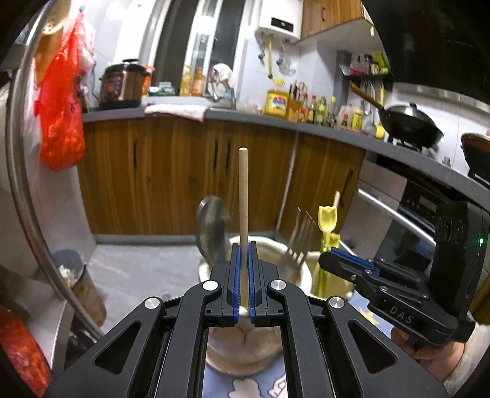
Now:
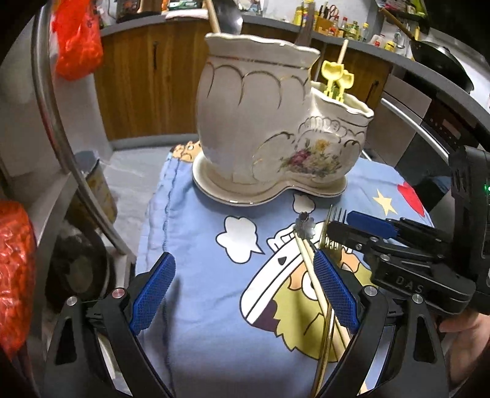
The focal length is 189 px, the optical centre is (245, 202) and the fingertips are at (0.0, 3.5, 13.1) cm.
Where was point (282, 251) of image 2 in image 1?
[280, 396]
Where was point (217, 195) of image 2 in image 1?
[224, 370]
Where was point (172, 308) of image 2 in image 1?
out of view
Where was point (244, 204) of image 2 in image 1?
[246, 374]
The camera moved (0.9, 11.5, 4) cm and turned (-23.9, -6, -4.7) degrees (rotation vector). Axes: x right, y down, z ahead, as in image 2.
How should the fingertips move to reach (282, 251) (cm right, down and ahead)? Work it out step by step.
In image 1: (280, 396)
Lens distortion: too large to triangulate
Depth ≈ 16.4 cm
Right of the camera ≈ 3.3 cm
Down from the camera ≈ 4.4 cm
Offset = (right, down, depth) − fingertips = (3.3, 4.4, 16.4) − (0.0, 3.5, 13.1) = (3.3, 0.9, 3.3) cm
If I closed now, would that point be between the fingertips? no
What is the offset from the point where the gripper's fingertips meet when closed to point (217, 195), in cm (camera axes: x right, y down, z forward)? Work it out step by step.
In image 1: (224, 370)
Lens distortion: too large to triangulate
Depth ≈ 16.8 cm
Right of the camera = (x − centre x) × depth / focal length = (217 − 245) × 16.8 / 189 = -2.5 cm
Down from the camera = (y − centre y) × depth / focal length = (195 − 202) × 16.8 / 189 = -0.6 cm
Offset = (right, down, depth) − fingertips = (-2.5, -0.6, 16.8) − (0.0, 3.5, 13.1) = (-2.5, -4.1, 3.7) cm
If I closed now, would that point be between the fingertips? no
